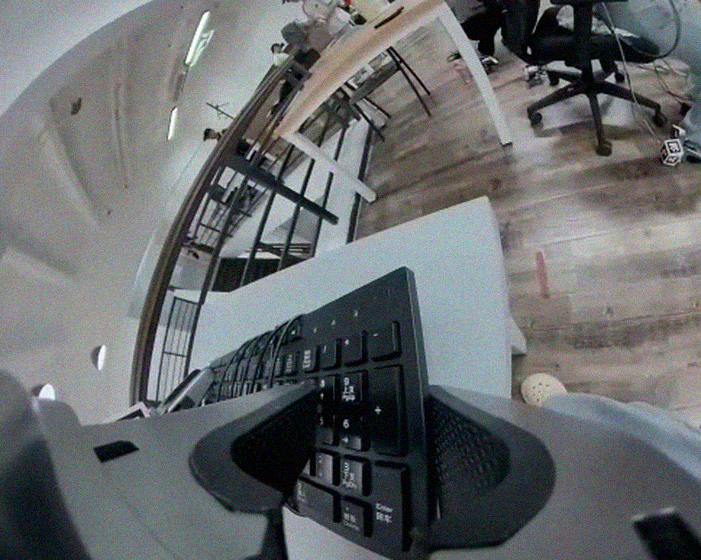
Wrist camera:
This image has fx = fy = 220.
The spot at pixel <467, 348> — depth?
9.7 centimetres

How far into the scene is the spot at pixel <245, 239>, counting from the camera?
452.3 centimetres

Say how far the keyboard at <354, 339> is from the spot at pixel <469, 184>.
110.6 centimetres

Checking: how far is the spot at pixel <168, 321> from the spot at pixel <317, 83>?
608.6 centimetres

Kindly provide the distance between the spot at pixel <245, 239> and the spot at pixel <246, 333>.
478.8 centimetres

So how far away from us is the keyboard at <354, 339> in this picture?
11.2 centimetres

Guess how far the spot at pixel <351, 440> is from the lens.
9.8 centimetres

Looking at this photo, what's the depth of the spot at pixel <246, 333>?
32.5 centimetres

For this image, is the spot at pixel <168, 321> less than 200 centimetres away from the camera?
no

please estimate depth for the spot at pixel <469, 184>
92.2 centimetres

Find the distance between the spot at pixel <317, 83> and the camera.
77.9 centimetres

